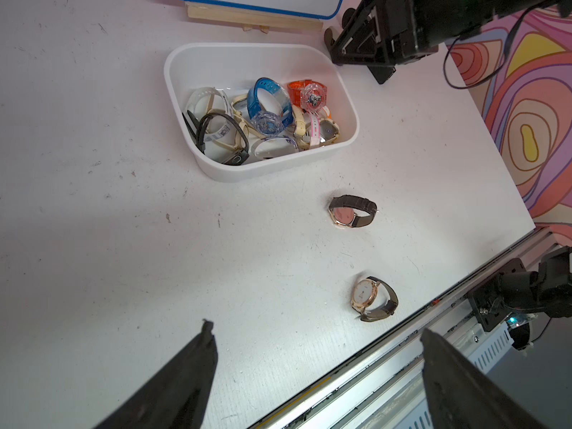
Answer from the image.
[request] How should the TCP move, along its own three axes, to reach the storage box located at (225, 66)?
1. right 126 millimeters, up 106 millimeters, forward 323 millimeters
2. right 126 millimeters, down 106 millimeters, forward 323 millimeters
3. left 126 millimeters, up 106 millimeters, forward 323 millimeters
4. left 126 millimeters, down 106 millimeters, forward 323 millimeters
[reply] 3
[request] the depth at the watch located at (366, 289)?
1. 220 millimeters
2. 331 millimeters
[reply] 2
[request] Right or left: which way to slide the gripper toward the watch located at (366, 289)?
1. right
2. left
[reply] 1
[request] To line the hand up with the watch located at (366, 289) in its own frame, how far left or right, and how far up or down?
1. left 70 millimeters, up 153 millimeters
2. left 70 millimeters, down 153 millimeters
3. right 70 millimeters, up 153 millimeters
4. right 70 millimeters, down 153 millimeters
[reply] 4
